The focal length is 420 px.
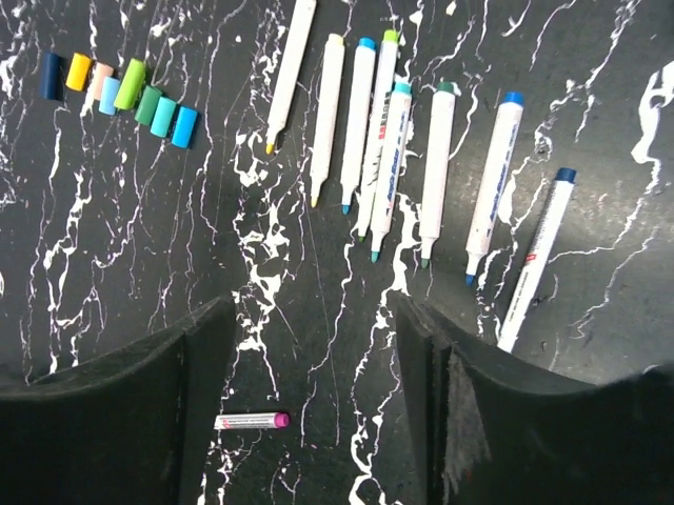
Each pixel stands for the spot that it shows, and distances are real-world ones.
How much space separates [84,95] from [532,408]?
442mm

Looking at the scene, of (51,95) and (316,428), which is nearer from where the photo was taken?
(316,428)

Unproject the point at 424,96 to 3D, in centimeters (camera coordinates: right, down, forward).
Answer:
(5.4, -10.0, 25.7)

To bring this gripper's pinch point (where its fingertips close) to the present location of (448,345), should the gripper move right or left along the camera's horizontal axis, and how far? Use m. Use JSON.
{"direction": "right", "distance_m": 0.036}

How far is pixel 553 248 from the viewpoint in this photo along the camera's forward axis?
0.234 metres

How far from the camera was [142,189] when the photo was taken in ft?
1.165

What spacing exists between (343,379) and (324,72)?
20.9 cm

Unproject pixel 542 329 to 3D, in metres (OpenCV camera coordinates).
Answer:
(0.119, 0.043, 0.239)

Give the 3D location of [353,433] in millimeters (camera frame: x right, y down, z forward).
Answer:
(11, 126, 293)

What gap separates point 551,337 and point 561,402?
0.682 feet

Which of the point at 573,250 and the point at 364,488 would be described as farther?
the point at 364,488

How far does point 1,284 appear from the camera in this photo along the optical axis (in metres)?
0.448

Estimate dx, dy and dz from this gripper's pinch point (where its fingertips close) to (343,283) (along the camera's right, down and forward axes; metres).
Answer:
(0.012, 0.002, 0.138)

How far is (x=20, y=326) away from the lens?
0.440m

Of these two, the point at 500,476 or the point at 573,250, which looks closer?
the point at 500,476

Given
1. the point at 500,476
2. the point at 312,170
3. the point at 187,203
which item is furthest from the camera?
the point at 187,203

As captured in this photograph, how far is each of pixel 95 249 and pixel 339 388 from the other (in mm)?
265

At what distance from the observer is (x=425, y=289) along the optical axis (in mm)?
265

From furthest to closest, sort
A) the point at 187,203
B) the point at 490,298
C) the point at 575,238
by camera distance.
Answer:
the point at 187,203 > the point at 490,298 > the point at 575,238

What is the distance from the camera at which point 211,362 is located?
0.134 metres

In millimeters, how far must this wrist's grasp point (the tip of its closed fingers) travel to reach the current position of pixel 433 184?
135

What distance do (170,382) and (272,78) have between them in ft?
0.834

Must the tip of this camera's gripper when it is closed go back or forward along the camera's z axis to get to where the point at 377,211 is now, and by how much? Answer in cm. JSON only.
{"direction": "forward", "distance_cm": 11.5}

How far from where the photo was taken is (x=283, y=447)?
1.039 feet

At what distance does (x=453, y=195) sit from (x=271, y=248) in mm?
136

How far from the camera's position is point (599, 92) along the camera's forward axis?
0.722 feet

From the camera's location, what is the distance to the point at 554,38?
227mm
